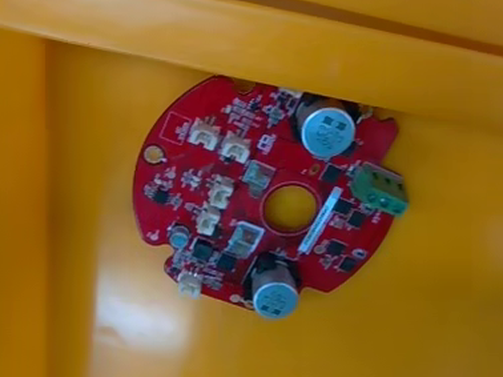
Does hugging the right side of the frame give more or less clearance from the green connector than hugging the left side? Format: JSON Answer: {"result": "less"}
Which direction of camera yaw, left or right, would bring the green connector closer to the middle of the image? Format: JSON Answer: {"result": "right"}
